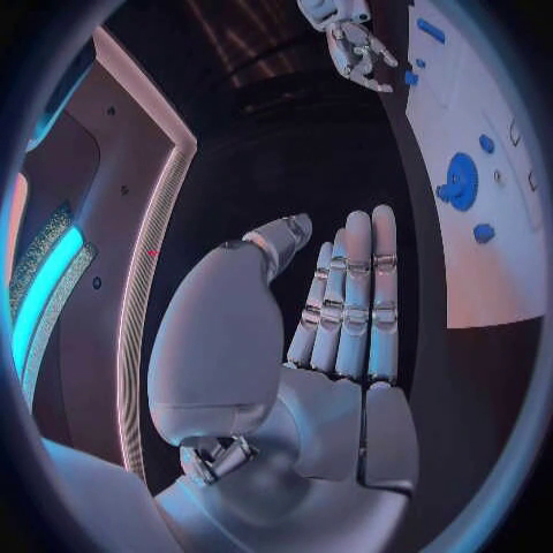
Need the farther of the surface at (192, 242) and the surface at (169, 176) from the camera.
=> surface at (169, 176)
Find the distance between the surface at (153, 288) and the camera. [cm]
=> 94.5
The surface at (207, 127) vs the surface at (288, 165): how much deeper into the scene is the first? [cm]
=> 48.9
